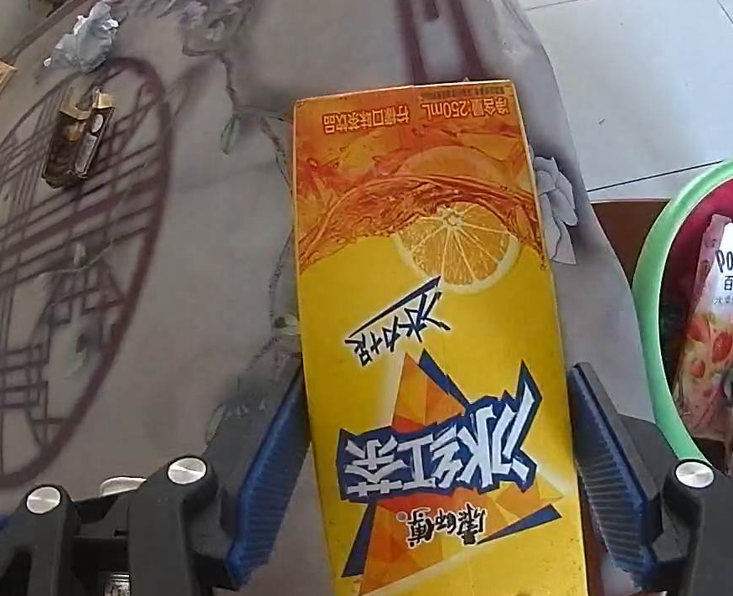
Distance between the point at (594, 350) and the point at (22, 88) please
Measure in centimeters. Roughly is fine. 75
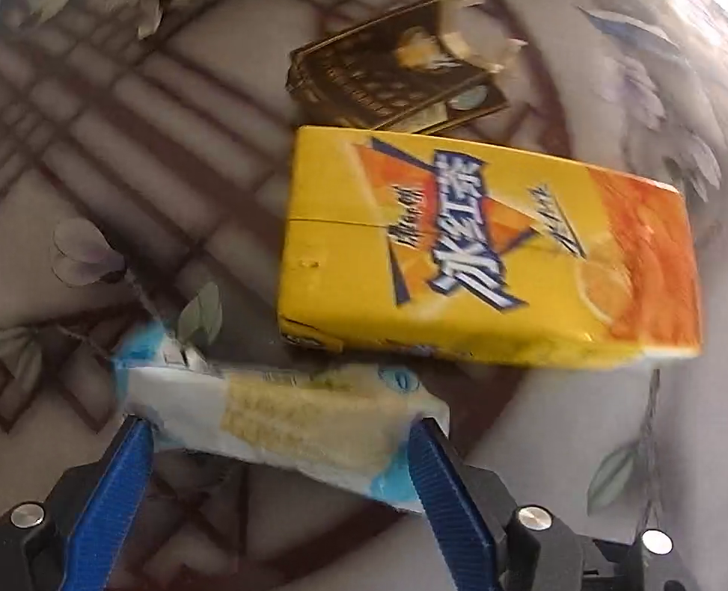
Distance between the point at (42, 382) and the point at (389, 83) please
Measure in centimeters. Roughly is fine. 16
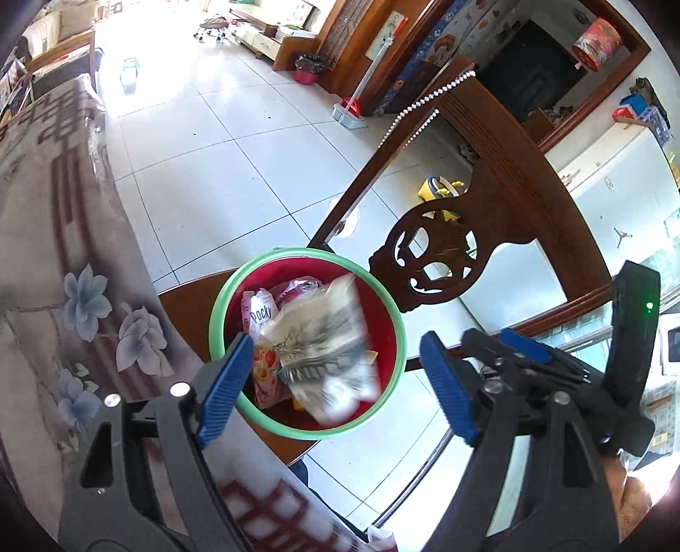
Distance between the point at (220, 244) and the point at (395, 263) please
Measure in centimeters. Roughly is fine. 80
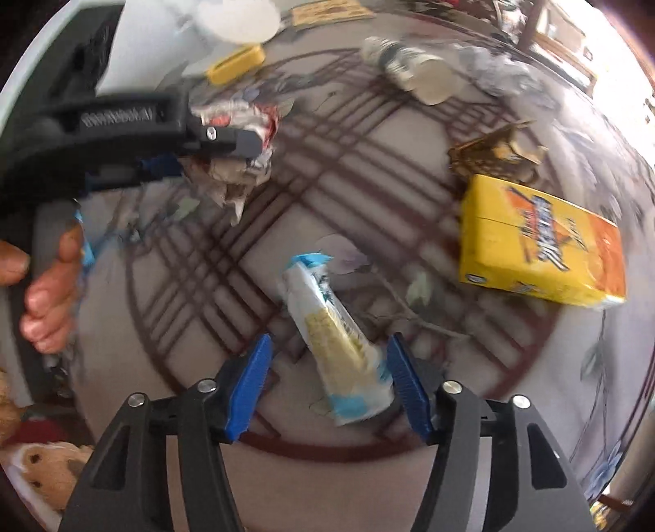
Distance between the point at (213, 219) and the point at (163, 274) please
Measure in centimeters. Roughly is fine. 7
